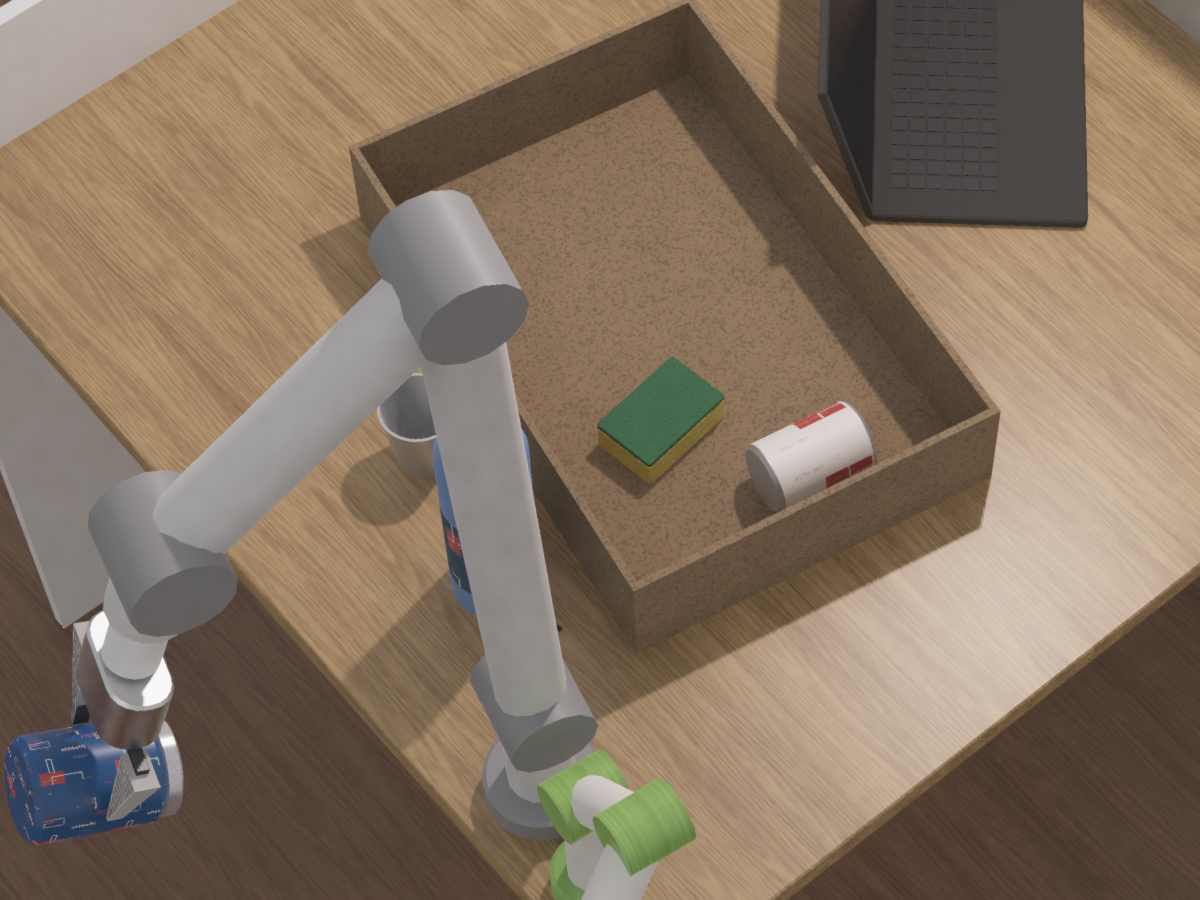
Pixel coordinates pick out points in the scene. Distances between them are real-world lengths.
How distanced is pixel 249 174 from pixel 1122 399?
3.105 ft

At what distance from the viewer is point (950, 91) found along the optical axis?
3280mm

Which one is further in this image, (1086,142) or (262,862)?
(262,862)

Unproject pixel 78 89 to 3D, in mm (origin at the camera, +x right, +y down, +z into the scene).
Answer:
(-563, -389, 3319)

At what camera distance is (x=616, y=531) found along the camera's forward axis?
3011 millimetres

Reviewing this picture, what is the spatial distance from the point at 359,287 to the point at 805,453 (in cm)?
52.5

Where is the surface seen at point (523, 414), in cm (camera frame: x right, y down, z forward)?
(-7.3, -3.4, 294.9)

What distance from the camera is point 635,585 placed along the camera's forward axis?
284.3cm

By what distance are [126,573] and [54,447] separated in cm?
155.3

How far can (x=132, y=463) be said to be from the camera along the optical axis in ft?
12.73

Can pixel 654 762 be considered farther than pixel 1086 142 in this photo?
No

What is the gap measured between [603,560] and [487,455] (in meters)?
0.61

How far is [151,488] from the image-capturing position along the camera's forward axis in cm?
224.8

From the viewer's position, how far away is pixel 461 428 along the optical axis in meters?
2.27

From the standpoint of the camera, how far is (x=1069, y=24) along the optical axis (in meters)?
3.32

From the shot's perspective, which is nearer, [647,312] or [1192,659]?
[647,312]

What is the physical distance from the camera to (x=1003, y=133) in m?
3.25

